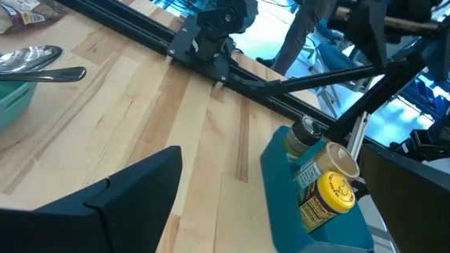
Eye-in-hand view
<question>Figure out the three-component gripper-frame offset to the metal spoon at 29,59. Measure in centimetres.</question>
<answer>Should be 22.5 cm left, 2.0 cm up and 14.9 cm forward.</answer>
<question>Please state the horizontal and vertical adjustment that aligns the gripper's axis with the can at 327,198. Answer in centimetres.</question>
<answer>The in-plane displacement from the gripper axis to the can at 327,198 amounts to 7.7 cm right and 14.1 cm down.</answer>
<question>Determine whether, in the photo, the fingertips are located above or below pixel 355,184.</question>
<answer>The fingertips appear above pixel 355,184 in the photo.</answer>
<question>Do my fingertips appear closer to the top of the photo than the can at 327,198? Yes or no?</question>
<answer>Yes.</answer>
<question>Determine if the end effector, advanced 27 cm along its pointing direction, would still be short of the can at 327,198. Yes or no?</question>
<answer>No.</answer>
